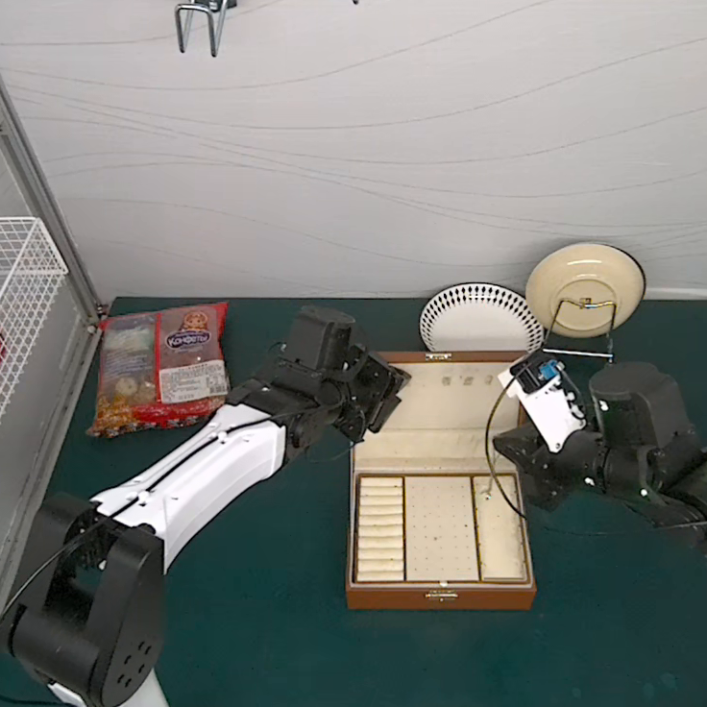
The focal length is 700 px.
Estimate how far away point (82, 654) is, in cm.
46.5
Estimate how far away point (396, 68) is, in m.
0.942
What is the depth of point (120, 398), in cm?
105.4
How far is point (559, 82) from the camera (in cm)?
96.4
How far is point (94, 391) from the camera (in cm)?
109.0
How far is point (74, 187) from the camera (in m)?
1.089
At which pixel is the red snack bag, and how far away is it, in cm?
(167, 366), 109.4 cm
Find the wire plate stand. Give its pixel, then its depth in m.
(545, 347), 1.136 m
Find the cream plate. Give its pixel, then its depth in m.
(579, 291), 1.055 m
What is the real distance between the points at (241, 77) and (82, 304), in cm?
52.2
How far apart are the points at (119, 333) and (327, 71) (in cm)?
52.4
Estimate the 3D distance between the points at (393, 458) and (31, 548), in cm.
53.7
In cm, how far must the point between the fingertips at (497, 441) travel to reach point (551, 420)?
11.0
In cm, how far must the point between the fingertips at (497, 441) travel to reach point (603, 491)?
14.6
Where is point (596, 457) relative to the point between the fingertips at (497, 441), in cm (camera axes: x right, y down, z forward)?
7.2, 0.1, -12.8
